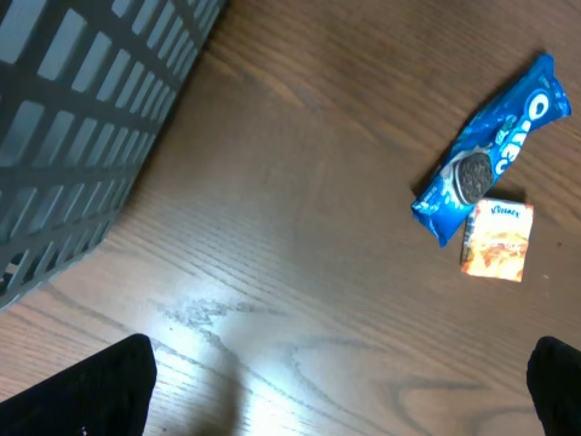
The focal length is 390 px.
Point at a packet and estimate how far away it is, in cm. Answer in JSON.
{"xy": [531, 104], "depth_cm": 33.7}
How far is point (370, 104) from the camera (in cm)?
36.4
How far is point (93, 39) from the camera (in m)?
0.17
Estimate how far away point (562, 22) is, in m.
0.38
